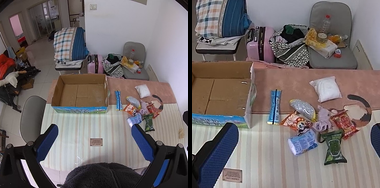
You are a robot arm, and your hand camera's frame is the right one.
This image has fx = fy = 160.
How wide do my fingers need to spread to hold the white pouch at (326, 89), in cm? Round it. Best guess: 10 centimeters.
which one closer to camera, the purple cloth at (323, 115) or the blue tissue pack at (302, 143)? The blue tissue pack is closer.
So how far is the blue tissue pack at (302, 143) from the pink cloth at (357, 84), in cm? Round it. Somewhere around 42 centimeters.
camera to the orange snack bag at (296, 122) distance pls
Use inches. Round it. Depth: 22 inches.
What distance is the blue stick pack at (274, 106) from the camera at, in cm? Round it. Looks like 62 centimeters.
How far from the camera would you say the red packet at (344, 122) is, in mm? Looks like 598 millimeters.
